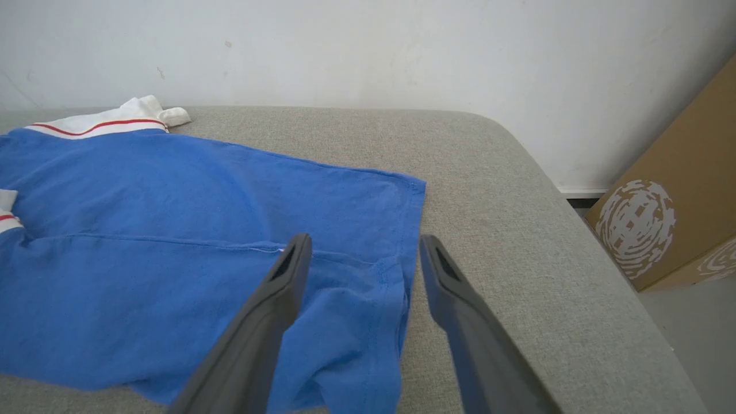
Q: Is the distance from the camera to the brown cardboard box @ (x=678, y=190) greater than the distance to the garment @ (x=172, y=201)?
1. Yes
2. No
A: 1
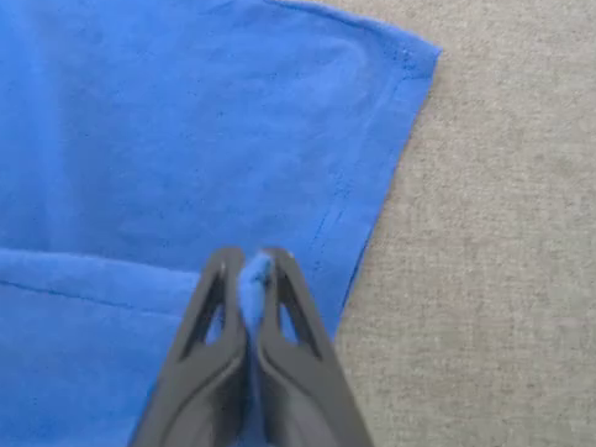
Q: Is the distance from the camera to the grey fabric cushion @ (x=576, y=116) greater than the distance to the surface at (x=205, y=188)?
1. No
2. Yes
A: 2
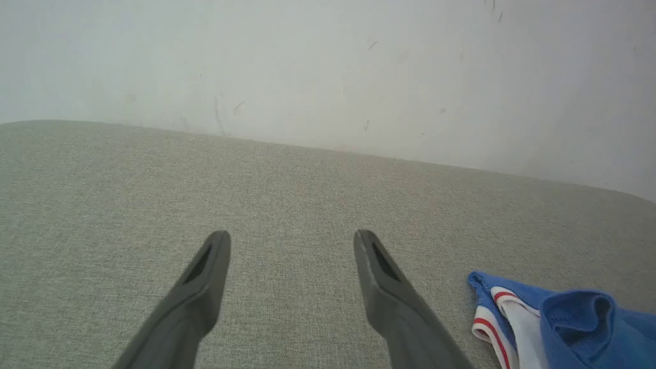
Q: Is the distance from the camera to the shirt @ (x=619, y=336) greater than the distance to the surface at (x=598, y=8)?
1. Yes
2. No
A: 2
